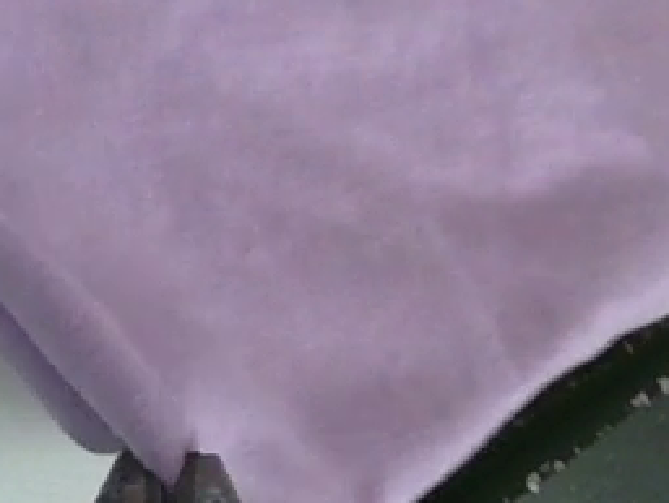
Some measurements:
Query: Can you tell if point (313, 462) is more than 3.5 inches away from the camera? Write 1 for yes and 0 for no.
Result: 1
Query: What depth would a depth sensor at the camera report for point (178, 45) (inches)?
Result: 7 inches
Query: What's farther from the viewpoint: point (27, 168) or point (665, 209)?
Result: point (665, 209)
